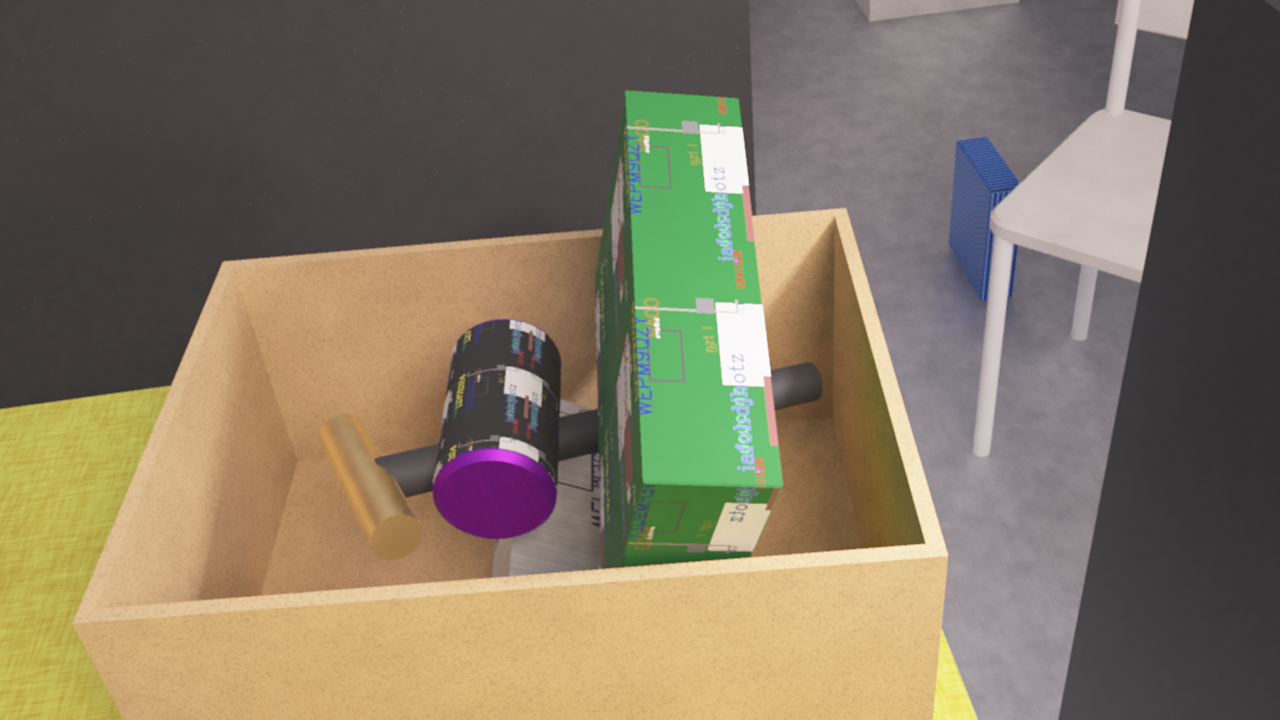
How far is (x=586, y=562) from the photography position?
2.451 ft

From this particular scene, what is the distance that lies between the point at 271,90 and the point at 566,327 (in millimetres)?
502

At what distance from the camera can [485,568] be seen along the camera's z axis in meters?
0.822

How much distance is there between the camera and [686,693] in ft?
2.071

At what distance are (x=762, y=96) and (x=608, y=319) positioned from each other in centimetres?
264.1

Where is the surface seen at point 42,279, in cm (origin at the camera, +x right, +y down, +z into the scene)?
(-59.8, -8.1, 128.4)

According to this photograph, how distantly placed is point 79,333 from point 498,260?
705 millimetres

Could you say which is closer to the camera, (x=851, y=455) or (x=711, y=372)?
(x=711, y=372)

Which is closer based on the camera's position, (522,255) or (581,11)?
(522,255)

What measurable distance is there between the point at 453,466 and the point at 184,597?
0.563 ft

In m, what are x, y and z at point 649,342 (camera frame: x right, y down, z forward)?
(0.004, -0.008, 0.573)

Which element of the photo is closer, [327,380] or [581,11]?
[327,380]

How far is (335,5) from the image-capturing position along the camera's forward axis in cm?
115.1

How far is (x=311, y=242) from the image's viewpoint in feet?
4.246

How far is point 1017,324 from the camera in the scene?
241.8cm

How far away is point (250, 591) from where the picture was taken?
802mm

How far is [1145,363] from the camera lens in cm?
108.9

